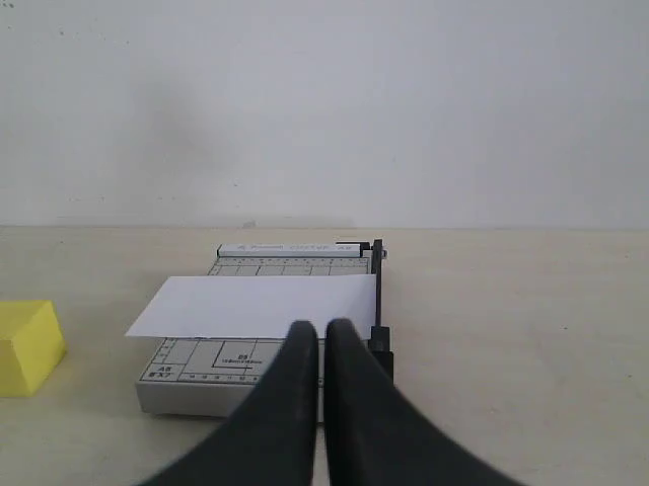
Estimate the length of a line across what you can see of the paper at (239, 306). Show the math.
Physical span ≈ 21.8 cm
Edge pixels: (147, 306), (374, 306)
Apparent span = 374 - 147 = 227 px
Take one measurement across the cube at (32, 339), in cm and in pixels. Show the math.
Physical span ≈ 8.0 cm
Edge pixels: (32, 301), (32, 394)
Apparent span = 394 - 301 = 93 px
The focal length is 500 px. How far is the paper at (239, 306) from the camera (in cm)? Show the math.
Depth = focal length * physical span / apparent span = 500 * 21.8 / 227 = 48.0 cm
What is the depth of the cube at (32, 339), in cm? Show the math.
Depth = focal length * physical span / apparent span = 500 * 8.0 / 93 = 43.0 cm
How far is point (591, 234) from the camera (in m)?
0.649
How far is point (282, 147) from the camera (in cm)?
66.6
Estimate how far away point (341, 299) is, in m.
0.475
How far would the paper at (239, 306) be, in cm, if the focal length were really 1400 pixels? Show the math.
Depth = focal length * physical span / apparent span = 1400 * 21.8 / 227 = 134.4 cm
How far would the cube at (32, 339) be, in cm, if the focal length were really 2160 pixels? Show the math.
Depth = focal length * physical span / apparent span = 2160 * 8.0 / 93 = 185.8 cm
